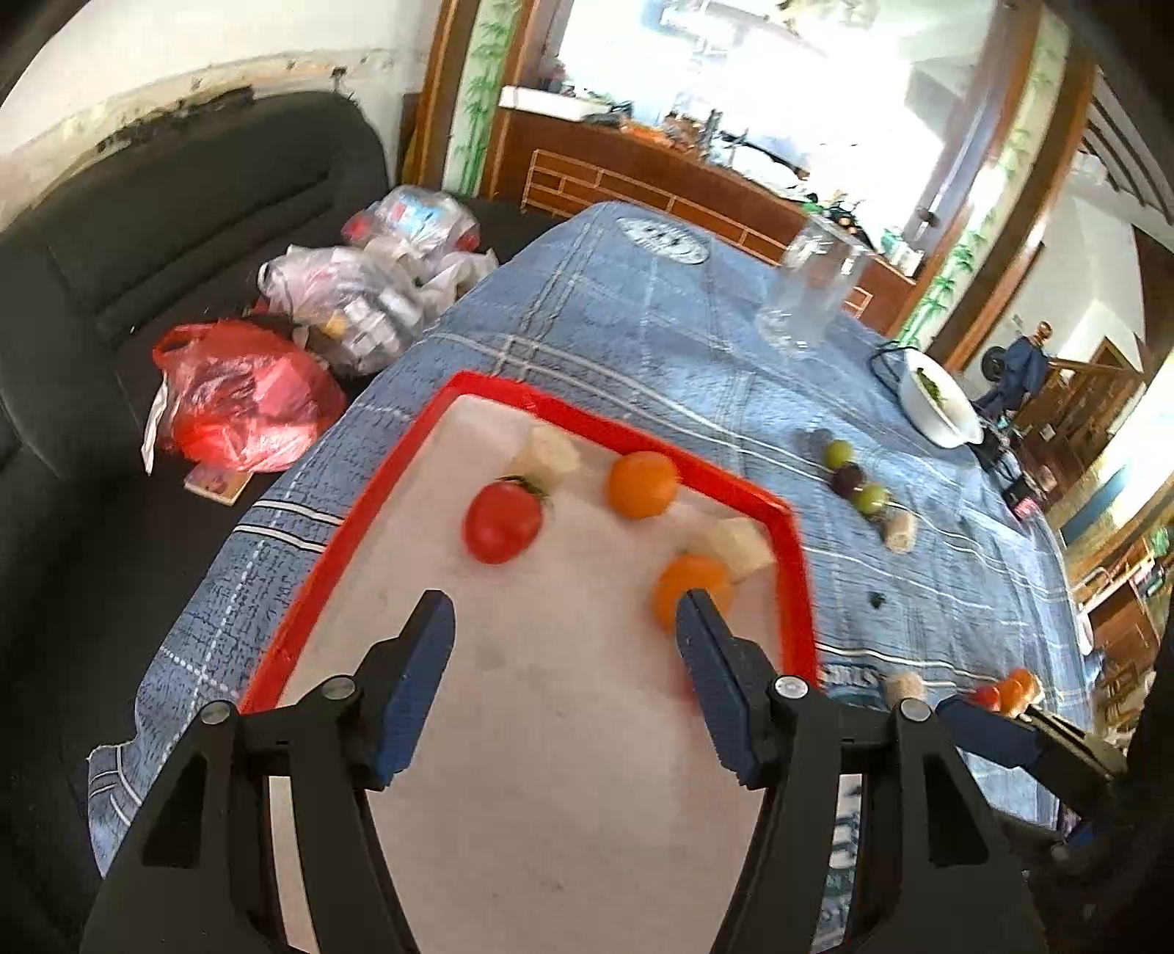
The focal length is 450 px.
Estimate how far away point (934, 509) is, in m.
0.34
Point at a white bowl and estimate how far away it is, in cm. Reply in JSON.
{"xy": [943, 432], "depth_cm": 39.8}
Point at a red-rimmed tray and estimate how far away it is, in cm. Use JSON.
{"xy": [739, 494], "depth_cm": 23.7}
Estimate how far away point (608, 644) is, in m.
0.18
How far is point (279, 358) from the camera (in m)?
0.49
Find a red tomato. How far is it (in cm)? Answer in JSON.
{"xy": [503, 521], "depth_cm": 17.4}
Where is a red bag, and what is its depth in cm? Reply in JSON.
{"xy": [250, 402], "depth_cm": 46.9}
